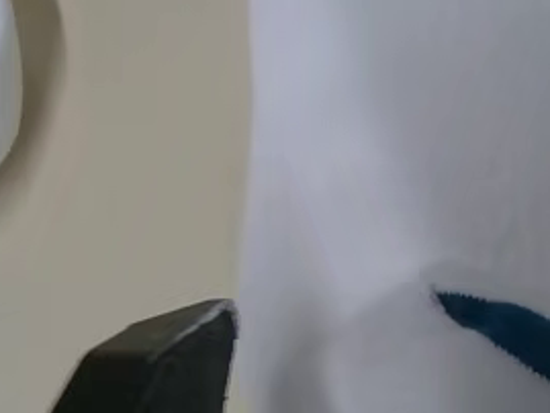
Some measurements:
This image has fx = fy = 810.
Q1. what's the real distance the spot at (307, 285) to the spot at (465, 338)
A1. Roughly 2.9 cm

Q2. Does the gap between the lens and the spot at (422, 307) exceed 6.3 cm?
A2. Yes

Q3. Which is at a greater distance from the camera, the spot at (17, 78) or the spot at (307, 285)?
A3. The spot at (17, 78)

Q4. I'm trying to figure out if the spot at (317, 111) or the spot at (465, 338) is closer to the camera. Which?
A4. The spot at (465, 338)

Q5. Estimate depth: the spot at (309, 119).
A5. Roughly 13.1 cm

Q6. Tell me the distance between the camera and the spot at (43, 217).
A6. Roughly 20.8 cm

